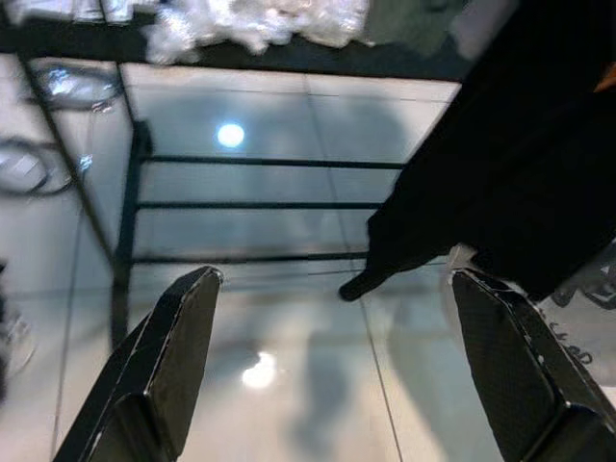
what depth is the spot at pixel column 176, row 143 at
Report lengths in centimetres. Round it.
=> 82 centimetres.
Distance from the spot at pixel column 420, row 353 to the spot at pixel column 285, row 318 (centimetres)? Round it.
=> 28 centimetres.
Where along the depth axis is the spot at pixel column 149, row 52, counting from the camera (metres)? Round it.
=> 0.92 metres.
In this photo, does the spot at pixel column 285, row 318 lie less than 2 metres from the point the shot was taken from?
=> Yes.
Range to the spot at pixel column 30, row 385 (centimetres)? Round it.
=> 60 centimetres.
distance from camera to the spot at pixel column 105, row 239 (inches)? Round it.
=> 20 inches.
